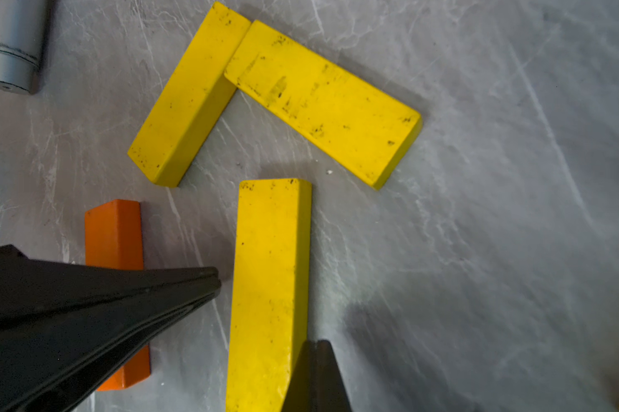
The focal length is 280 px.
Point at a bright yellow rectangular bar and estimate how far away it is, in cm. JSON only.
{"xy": [197, 91], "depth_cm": 14.0}
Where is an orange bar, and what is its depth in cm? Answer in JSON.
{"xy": [114, 242], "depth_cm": 15.0}
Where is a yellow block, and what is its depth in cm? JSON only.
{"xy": [350, 119], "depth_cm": 10.8}
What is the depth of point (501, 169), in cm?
10.1
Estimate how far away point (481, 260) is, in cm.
9.9
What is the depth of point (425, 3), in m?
0.118
